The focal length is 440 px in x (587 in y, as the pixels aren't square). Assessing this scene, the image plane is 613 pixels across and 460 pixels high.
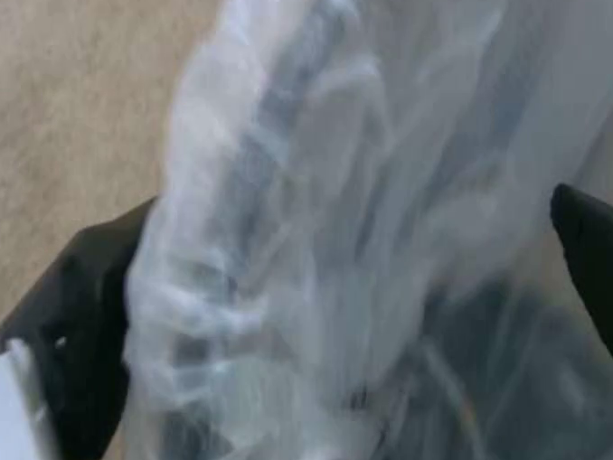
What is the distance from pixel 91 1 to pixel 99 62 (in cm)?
5.1

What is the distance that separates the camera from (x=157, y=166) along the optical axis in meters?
0.368

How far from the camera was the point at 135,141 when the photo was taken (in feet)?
1.216

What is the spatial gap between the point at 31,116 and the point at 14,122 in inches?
0.53

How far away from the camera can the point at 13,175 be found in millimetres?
367

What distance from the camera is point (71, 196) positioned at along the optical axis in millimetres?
362

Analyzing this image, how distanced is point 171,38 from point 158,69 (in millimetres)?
25

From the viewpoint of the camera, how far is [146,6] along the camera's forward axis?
39.7 centimetres

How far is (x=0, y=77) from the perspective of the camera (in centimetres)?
38.7

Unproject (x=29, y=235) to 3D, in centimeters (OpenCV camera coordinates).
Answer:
(-21.0, 0.3, 35.4)

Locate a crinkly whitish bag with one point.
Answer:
[338, 171]

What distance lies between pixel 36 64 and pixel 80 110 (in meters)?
0.054

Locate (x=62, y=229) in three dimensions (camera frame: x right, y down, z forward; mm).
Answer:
(-186, -1, 356)

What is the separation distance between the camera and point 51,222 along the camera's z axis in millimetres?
357

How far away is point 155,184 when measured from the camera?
36.5 centimetres
